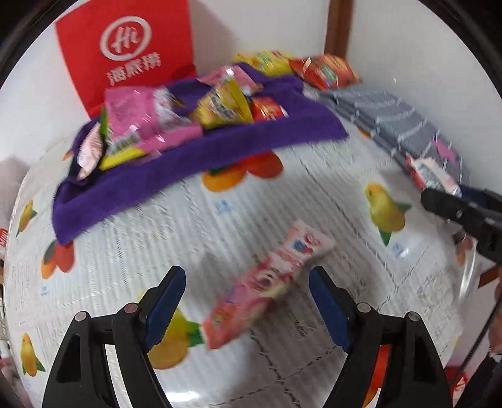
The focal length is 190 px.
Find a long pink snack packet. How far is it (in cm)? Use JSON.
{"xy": [266, 282], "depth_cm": 11.6}
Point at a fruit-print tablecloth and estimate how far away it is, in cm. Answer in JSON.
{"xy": [156, 226], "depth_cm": 15.9}
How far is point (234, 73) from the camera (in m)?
0.232
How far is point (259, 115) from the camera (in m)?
0.218
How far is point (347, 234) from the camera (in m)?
0.156
